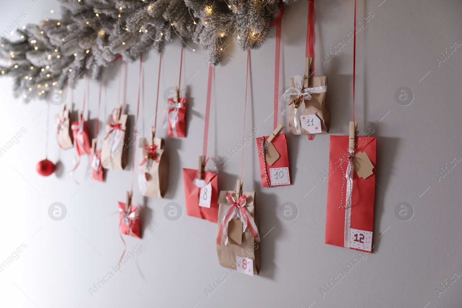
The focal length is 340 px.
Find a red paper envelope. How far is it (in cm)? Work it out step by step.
Position in the image: (358, 197)
Edge pixels: (347, 136), (351, 248)
Apparent span = sqrt((351 - 347)^2 + (248 - 136)^2) = 112 px
Real span: about 21.4 cm
Depth = focal length * real span / apparent span = 340 * 21.4 / 112 = 65.0 cm
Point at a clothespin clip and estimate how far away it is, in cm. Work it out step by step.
Position in the image: (352, 134)
Edge pixels: (353, 150), (354, 122)
Apparent span = sqrt((354 - 353)^2 + (150 - 122)^2) = 28 px
Real span: about 5.3 cm
Depth = focal length * real span / apparent span = 340 * 5.3 / 28 = 64.4 cm
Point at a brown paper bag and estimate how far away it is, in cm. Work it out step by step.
Position in the image: (247, 236)
Edge pixels: (234, 191), (236, 268)
Apparent span = sqrt((236 - 234)^2 + (268 - 191)^2) = 77 px
Real span: about 17.4 cm
Depth = focal length * real span / apparent span = 340 * 17.4 / 77 = 76.8 cm
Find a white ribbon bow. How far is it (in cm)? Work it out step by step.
Position in the image: (304, 96)
Edge pixels: (296, 133), (302, 76)
Apparent span = sqrt((302 - 296)^2 + (133 - 76)^2) = 57 px
Real span: about 11.5 cm
Depth = focal length * real span / apparent span = 340 * 11.5 / 57 = 68.6 cm
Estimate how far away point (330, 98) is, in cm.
67.6
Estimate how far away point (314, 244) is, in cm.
69.6
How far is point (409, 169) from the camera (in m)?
0.607
